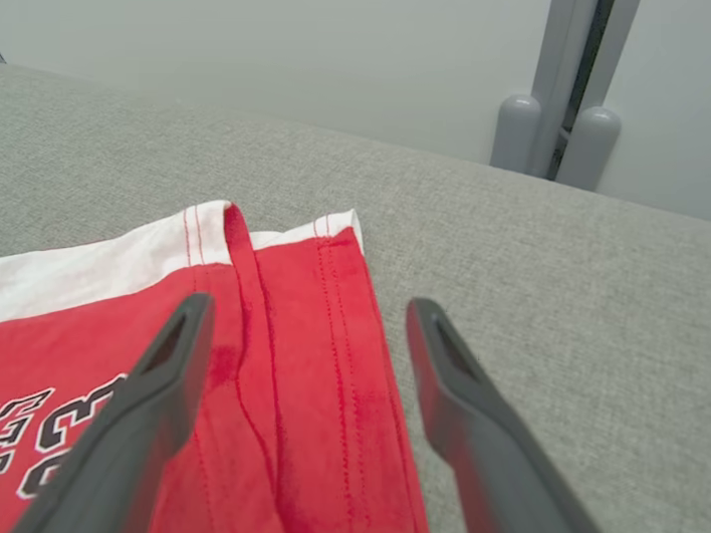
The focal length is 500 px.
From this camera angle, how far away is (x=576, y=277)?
0.208 meters

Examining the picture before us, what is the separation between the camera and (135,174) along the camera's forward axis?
0.266 metres

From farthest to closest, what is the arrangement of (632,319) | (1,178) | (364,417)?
1. (1,178)
2. (632,319)
3. (364,417)

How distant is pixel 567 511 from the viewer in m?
0.063

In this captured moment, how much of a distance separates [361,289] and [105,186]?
162 millimetres

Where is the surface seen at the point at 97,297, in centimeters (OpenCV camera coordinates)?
(-10.0, 1.2, 18.2)

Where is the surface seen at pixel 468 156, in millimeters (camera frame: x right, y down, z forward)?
(126, -126, 574)

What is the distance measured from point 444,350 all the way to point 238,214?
0.149 meters

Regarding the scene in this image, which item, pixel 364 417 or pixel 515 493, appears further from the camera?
pixel 364 417

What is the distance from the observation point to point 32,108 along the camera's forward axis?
335mm

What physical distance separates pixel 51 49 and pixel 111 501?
3.231 ft

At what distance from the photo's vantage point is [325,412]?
0.154m

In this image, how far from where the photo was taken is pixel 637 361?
178mm

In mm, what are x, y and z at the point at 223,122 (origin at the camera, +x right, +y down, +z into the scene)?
(-85, -93, 313)

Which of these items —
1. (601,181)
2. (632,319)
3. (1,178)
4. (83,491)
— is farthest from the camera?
(601,181)

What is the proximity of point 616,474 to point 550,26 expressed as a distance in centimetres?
41.1

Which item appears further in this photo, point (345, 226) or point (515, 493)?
point (345, 226)

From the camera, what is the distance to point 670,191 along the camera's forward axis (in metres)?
0.505

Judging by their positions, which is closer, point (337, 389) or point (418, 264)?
point (337, 389)

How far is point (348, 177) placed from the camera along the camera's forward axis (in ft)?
0.863

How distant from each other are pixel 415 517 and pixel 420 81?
0.486m

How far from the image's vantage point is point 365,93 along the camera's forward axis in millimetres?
578

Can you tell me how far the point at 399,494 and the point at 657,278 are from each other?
0.144m
